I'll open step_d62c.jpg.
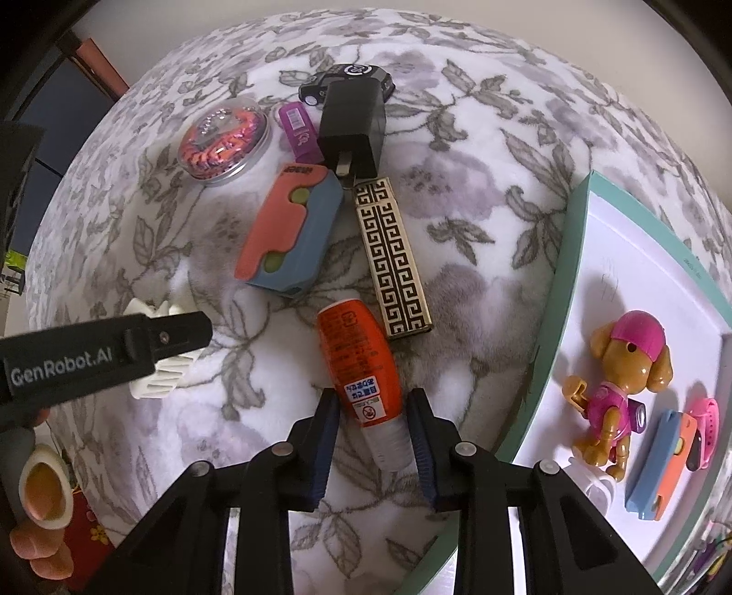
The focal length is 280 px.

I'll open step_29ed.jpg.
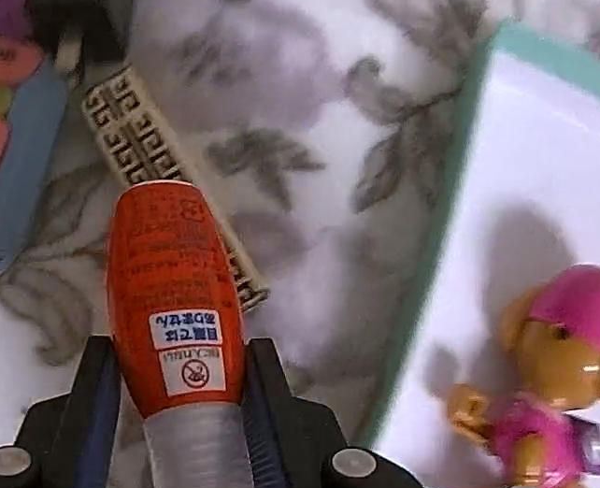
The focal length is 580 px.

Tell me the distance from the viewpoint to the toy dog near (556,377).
It's 14.3 cm away.
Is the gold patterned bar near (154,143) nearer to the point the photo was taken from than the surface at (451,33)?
Yes
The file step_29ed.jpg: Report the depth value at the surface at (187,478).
The camera is 10.8 cm from the surface at (187,478).
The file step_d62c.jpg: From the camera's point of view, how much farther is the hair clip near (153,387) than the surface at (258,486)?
About 5.7 cm further away.
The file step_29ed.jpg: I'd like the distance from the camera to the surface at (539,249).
Depth: 18.1 cm.
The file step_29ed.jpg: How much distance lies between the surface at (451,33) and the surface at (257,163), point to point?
Roughly 9.0 cm.
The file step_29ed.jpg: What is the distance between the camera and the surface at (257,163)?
That's 17.7 cm.
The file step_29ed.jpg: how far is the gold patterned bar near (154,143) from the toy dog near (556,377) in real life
Just about 13.1 cm.
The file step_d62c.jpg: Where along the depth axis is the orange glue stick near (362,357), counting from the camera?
I'd estimate 11.1 cm.
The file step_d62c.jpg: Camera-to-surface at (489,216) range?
Close to 13.5 cm.
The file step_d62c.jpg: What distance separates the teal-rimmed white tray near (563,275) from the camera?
It's roughly 11.0 cm from the lens.
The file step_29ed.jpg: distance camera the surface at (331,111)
18.4 cm or so.
